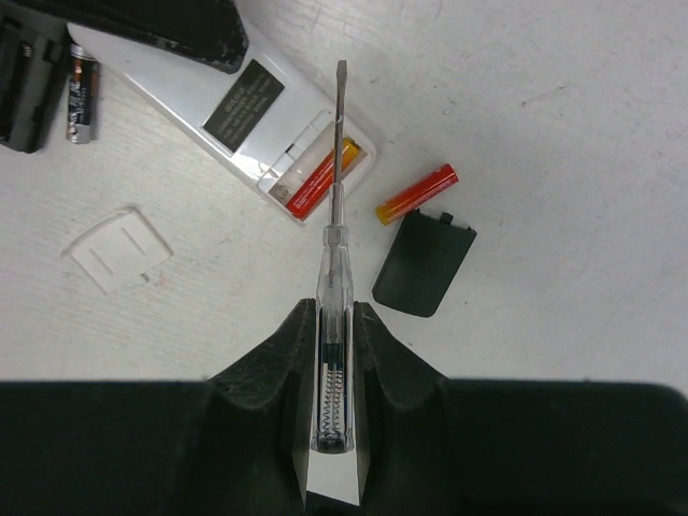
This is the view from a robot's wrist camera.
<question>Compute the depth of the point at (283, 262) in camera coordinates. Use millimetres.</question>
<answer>Approximately 230 mm.</answer>
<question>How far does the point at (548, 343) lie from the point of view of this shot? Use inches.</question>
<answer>Around 10.0 in.</answer>
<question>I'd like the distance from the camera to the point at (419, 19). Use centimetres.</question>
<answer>Around 18.1 cm.</answer>
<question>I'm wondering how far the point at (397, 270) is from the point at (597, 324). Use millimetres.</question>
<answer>~129 mm</answer>
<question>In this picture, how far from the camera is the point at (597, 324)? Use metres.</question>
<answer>Approximately 0.250 m.</answer>
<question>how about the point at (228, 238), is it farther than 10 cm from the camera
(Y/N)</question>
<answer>Y</answer>
